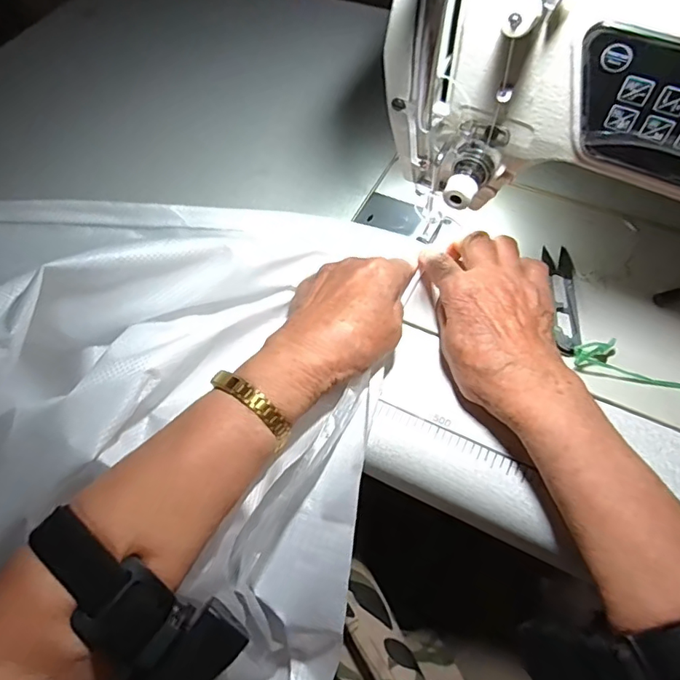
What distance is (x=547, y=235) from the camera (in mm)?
423

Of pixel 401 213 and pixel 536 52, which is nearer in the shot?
pixel 536 52

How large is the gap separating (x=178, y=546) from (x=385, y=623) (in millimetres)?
242

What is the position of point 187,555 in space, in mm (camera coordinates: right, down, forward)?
(-75, 107, 253)

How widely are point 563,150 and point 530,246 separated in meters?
0.155

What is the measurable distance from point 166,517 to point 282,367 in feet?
0.318

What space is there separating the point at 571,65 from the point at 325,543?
0.285 meters

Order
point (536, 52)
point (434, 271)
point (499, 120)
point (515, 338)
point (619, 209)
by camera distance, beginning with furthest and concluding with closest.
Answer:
1. point (619, 209)
2. point (434, 271)
3. point (515, 338)
4. point (499, 120)
5. point (536, 52)

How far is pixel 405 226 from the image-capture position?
0.437 metres

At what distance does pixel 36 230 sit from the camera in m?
0.382

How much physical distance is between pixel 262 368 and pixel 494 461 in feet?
0.529

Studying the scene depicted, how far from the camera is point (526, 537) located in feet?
1.043

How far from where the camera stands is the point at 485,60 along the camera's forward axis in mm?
254

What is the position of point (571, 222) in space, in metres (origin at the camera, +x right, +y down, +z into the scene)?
(0.193, -0.098, 0.428)

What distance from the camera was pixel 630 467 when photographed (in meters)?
0.269

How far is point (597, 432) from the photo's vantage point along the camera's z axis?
0.281 m

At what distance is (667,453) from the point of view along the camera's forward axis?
1.070 feet

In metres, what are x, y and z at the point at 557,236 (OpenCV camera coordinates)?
(0.179, -0.085, 0.422)

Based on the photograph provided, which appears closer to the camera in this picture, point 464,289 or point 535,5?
point 535,5

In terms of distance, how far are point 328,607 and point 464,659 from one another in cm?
22.9

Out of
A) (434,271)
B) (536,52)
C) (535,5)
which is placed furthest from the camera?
(434,271)

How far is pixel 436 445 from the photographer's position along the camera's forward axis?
1.115 ft

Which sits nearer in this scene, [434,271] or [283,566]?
[283,566]
